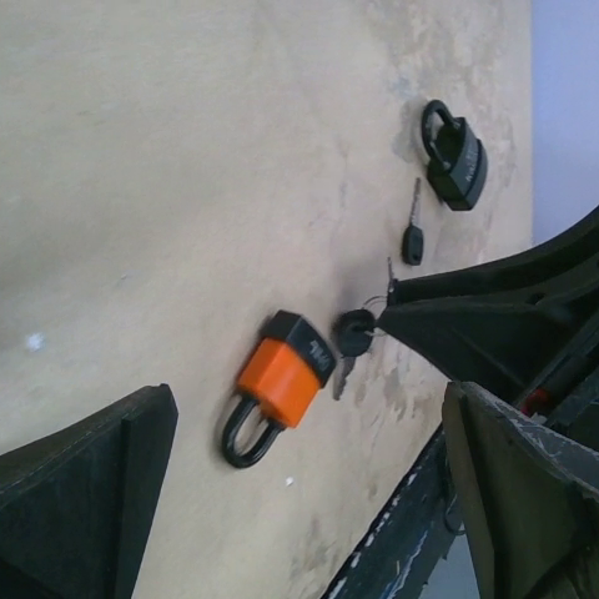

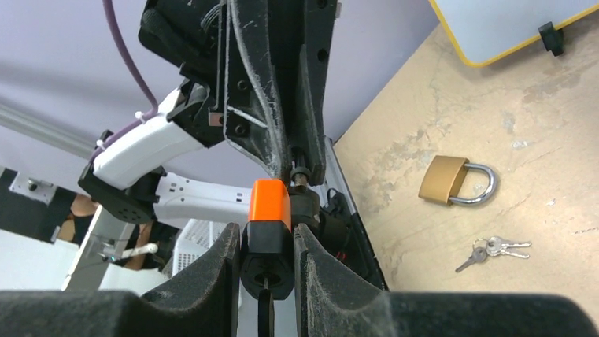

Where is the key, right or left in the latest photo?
right
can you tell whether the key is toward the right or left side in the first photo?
right
